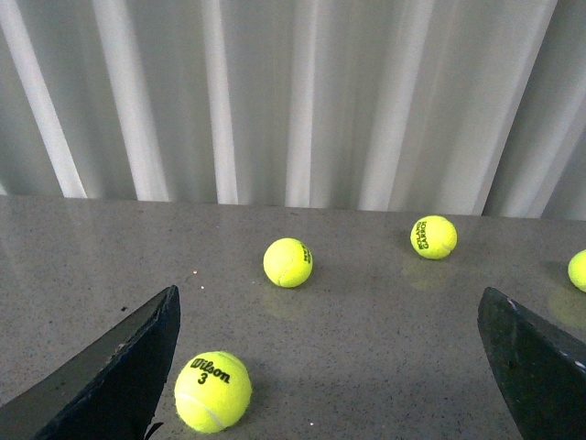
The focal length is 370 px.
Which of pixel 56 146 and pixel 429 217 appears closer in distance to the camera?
pixel 429 217

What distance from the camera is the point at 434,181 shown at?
714mm

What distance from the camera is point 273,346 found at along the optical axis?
1.397 feet

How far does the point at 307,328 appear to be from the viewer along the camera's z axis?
1.484 feet

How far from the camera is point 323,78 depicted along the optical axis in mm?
575

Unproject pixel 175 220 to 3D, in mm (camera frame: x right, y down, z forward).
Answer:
(-209, -9, 648)

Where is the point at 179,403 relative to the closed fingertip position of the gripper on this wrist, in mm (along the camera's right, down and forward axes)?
(-106, 133, 212)

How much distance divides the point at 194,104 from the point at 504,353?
24.91 inches

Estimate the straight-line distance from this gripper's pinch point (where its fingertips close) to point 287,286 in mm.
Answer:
401

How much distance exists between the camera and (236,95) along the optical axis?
0.589 meters

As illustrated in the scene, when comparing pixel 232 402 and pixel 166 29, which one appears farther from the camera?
pixel 166 29

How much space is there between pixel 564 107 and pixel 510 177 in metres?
0.146

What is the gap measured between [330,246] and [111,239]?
0.358 m

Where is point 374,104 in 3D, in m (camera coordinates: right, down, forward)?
(0.138, -0.205, 0.620)

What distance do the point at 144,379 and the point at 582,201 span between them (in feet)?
2.924

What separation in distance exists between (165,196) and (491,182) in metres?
0.621

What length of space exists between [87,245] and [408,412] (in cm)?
51.1

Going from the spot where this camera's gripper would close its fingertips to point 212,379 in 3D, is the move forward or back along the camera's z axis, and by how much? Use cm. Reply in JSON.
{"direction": "forward", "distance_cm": 21.3}

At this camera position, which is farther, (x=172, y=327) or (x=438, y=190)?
(x=438, y=190)

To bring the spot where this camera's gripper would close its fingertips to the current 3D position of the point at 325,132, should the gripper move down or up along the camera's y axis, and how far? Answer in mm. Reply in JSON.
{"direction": "up", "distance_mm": 182}

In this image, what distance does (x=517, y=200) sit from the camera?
0.719 m

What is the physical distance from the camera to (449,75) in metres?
0.597

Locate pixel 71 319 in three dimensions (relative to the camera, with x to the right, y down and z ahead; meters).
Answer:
(-0.269, 0.114, 0.441)

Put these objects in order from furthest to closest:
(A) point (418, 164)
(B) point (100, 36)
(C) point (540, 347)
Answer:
(A) point (418, 164), (B) point (100, 36), (C) point (540, 347)

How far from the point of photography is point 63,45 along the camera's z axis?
56.7 centimetres

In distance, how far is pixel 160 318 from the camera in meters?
0.086

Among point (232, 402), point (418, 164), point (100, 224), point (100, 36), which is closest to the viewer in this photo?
point (232, 402)
